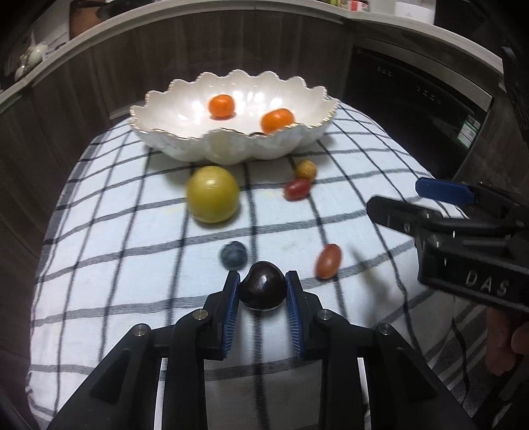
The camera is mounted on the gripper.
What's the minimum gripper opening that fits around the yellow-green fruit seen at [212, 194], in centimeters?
4.5 cm

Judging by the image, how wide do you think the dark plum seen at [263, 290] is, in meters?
0.026 m

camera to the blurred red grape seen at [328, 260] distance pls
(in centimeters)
14.1 cm

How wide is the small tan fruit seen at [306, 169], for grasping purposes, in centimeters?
2.3 cm

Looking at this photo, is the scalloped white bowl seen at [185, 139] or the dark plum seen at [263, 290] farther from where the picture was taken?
the scalloped white bowl

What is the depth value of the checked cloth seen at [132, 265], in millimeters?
147 mm

